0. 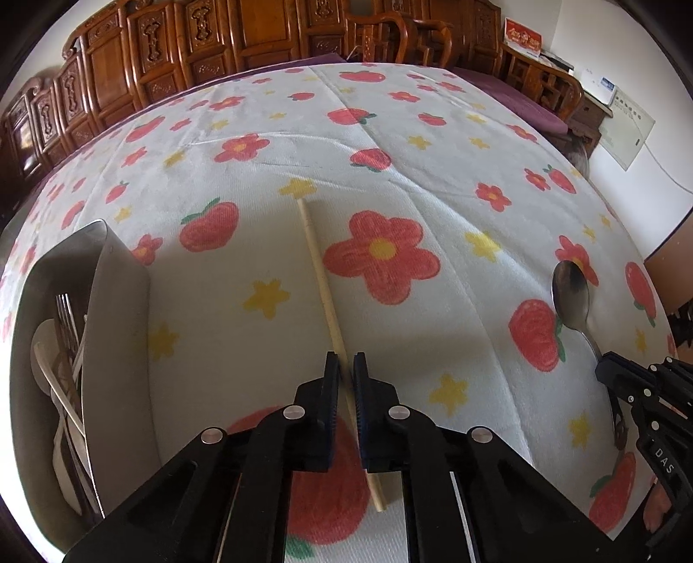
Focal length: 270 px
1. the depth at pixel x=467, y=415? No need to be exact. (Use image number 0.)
0.12 metres
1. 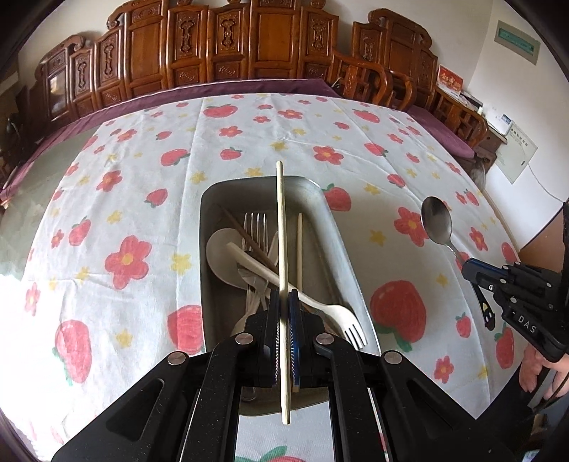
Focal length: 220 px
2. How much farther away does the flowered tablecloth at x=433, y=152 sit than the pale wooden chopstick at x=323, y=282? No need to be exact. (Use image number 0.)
0.07 metres
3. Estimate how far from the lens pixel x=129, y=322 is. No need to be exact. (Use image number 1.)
0.17 metres
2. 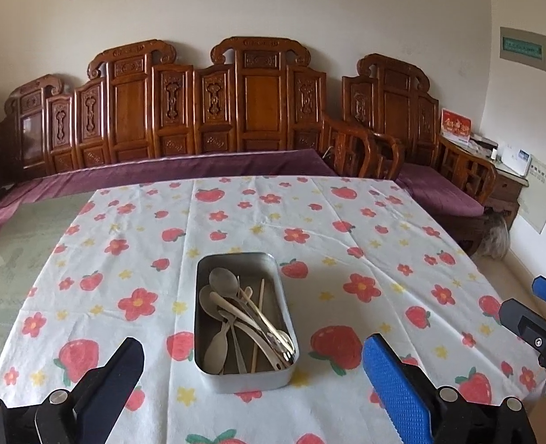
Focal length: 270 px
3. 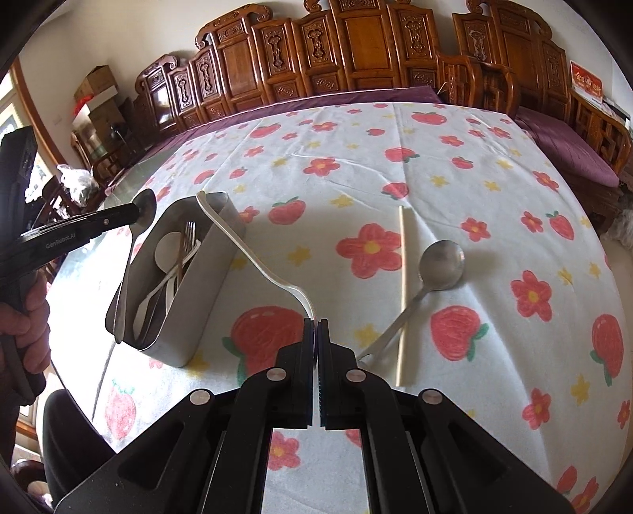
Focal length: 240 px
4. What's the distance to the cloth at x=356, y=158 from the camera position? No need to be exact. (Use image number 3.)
0.35 metres
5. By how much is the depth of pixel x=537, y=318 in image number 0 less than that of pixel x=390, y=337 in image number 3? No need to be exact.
0.04 metres
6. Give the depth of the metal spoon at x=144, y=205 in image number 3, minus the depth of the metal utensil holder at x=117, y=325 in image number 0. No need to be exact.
0.08 metres
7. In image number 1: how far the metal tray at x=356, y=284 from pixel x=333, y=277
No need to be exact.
0.05 metres
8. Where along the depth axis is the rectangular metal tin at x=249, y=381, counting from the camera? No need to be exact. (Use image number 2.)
0.27 metres
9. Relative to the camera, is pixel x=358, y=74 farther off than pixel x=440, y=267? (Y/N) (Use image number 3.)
Y
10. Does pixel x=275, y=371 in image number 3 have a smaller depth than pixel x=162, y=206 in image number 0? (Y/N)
Y
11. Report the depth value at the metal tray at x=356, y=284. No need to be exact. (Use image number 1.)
0.17 metres
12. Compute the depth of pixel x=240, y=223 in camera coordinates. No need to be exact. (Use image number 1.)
0.24 metres
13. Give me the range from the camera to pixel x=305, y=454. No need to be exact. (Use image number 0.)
0.07 metres
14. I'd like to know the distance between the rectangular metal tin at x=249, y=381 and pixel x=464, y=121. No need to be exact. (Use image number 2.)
2.05 metres
